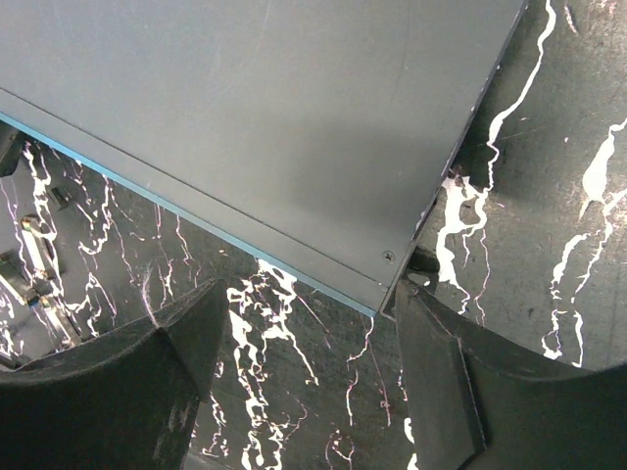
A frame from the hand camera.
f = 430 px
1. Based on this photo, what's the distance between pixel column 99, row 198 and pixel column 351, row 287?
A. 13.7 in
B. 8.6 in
B.
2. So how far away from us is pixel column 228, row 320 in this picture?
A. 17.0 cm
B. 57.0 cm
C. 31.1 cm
C.
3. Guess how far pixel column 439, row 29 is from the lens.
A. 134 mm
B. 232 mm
A.
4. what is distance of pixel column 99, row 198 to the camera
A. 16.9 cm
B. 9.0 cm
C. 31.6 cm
C.
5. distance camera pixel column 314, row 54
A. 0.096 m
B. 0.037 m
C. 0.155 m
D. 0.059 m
C.
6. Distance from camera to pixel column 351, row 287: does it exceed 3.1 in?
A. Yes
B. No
A.
